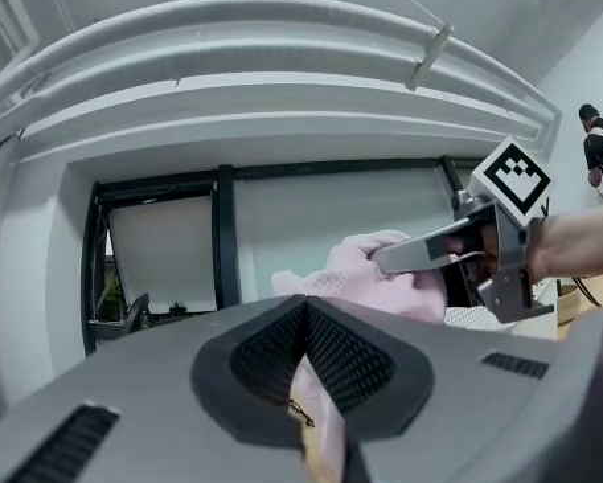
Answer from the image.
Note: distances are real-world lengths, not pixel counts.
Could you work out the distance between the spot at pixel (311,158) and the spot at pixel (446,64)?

Around 100.4 cm.

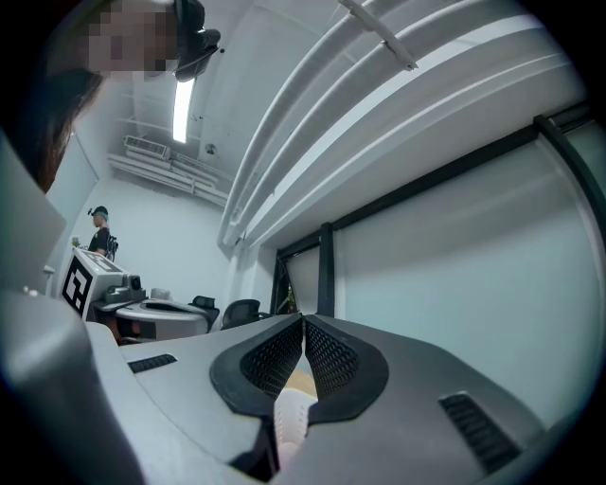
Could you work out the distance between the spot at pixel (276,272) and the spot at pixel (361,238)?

Around 119.7 cm.

